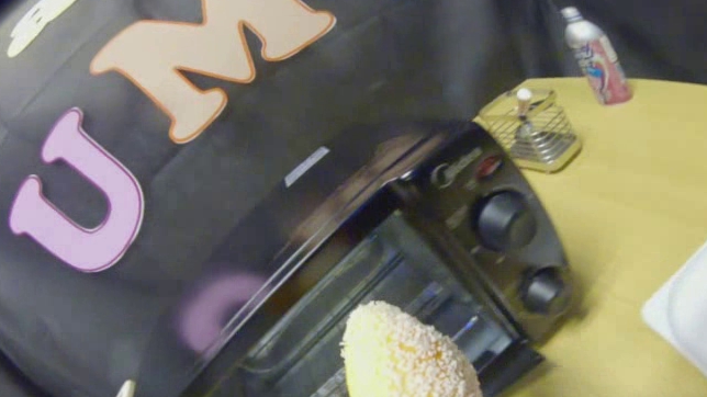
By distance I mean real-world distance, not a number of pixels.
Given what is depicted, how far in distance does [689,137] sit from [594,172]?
0.483 ft

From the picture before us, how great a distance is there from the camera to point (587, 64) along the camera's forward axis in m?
0.42

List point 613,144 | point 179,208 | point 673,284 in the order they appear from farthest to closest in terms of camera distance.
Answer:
point 179,208 > point 613,144 > point 673,284

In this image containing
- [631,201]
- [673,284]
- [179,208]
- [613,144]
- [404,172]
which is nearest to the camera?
[404,172]

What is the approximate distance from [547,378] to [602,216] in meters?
0.19

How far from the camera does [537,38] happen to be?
2.302 feet

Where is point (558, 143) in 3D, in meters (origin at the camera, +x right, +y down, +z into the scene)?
(0.236, -0.090, 0.382)

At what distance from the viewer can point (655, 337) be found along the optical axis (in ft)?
0.54

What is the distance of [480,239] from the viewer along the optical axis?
16.8 cm

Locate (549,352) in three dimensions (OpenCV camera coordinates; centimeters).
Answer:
(14.6, 12.9, 21.7)

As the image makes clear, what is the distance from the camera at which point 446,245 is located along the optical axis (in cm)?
16.5

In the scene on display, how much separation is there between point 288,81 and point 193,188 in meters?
0.26

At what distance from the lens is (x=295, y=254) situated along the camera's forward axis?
0.519 ft

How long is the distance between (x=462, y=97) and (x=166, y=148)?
1.865ft

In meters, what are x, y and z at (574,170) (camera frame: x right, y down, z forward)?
(0.258, -0.053, 0.376)

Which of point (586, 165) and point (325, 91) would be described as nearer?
point (586, 165)

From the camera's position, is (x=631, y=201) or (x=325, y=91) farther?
(x=325, y=91)

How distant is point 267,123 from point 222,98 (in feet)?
0.33

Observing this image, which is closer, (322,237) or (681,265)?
(322,237)

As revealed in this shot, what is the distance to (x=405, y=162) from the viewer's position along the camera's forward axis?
0.521 feet

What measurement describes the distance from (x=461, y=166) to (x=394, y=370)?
0.10 m

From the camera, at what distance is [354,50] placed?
61.5 centimetres

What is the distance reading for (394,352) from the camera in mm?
107
